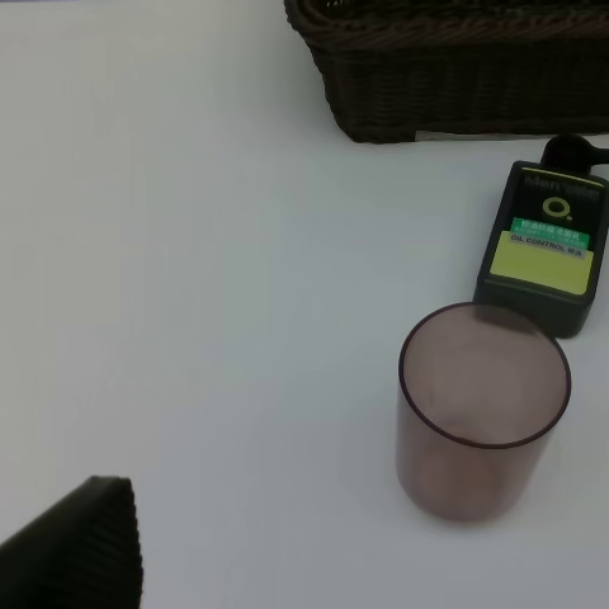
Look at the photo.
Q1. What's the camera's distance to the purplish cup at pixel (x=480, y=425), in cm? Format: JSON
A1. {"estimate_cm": 39.0}

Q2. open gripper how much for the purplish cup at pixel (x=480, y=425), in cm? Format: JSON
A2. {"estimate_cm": 6.3}

